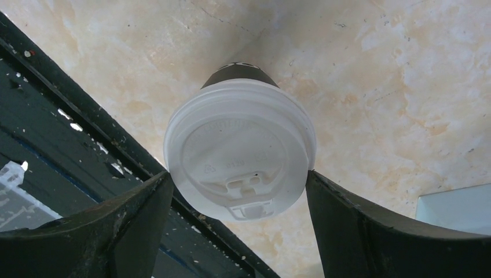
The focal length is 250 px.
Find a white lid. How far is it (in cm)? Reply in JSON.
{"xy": [239, 142], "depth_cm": 12.8}
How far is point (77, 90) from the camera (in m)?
0.241
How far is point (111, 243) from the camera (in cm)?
8.0
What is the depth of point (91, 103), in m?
0.248
